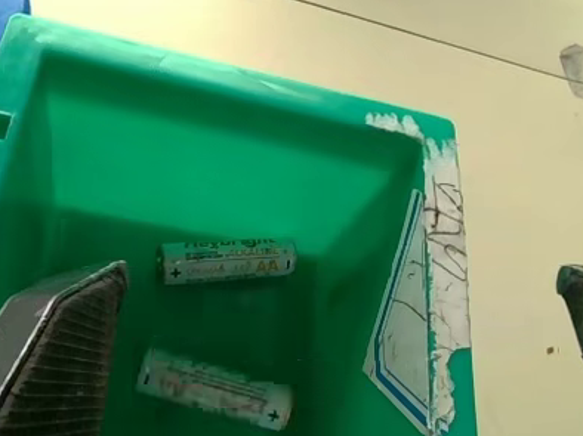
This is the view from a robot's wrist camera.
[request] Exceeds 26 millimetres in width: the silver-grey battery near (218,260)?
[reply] no
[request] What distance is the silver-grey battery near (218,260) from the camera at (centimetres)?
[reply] roughly 19.9 centimetres
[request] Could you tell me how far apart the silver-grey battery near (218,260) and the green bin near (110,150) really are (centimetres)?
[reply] roughly 5.4 centimetres
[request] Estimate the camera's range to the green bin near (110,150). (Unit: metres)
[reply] roughly 0.168 metres
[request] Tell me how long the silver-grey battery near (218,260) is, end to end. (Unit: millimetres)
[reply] roughly 49 millimetres
